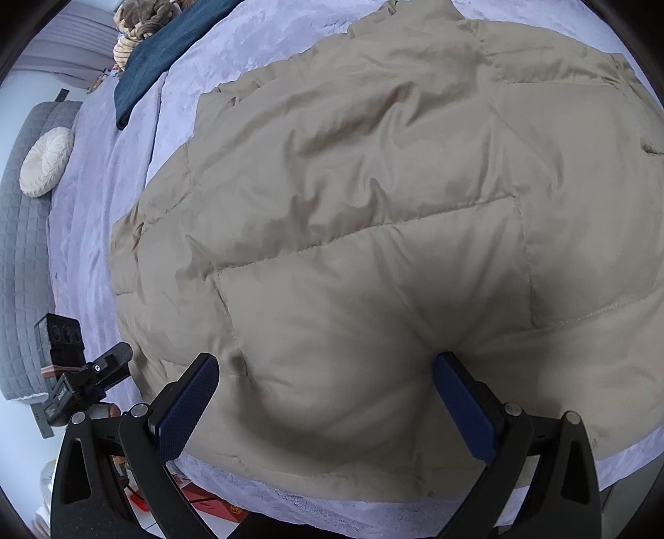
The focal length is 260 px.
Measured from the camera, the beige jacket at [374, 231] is 9.0 centimetres away.
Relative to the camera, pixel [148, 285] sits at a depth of 15.6 centimetres.
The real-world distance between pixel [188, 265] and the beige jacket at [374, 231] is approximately 9.9 centimetres.
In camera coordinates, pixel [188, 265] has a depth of 12.5 centimetres.
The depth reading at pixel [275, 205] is 9.9 centimetres.
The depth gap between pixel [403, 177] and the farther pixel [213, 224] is 3.1 centimetres.
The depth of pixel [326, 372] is 9.6 centimetres.
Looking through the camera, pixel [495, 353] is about 8.5 centimetres away.
